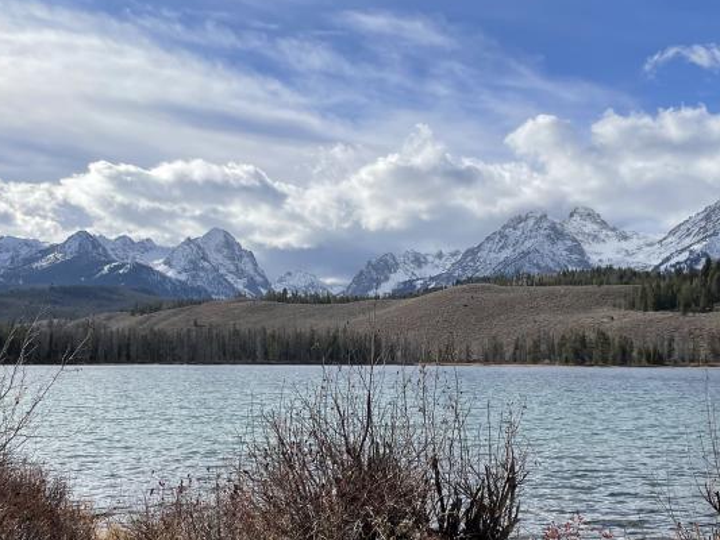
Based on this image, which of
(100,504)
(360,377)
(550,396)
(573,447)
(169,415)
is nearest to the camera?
(360,377)

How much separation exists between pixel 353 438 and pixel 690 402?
37.5 metres

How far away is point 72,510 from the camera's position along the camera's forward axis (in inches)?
369

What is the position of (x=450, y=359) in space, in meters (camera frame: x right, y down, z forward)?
(1.14, 1.13, 10.16)

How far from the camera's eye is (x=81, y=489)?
1586 cm

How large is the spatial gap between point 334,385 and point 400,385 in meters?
0.79

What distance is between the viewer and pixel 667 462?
1864 cm

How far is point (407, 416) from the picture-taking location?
8.50 meters

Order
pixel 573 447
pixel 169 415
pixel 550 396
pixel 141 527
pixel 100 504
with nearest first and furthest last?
pixel 141 527, pixel 100 504, pixel 573 447, pixel 169 415, pixel 550 396

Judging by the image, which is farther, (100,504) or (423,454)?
(100,504)

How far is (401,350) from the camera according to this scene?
31.0 ft

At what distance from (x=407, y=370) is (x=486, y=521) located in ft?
8.04

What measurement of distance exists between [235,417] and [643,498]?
19.2 metres

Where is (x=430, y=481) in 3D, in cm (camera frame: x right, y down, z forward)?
(72, 215, 824)

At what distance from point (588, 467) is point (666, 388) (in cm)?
4534

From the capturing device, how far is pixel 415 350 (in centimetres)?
1516

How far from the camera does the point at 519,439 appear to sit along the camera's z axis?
2266 cm

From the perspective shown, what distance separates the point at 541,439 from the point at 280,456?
16.8m

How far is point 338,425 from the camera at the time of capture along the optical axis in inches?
331

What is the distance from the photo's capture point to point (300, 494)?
25.5 ft

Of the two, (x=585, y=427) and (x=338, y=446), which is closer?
(x=338, y=446)

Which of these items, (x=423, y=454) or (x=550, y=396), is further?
(x=550, y=396)

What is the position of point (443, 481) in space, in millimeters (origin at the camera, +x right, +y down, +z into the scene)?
(855, 2150, 8227)
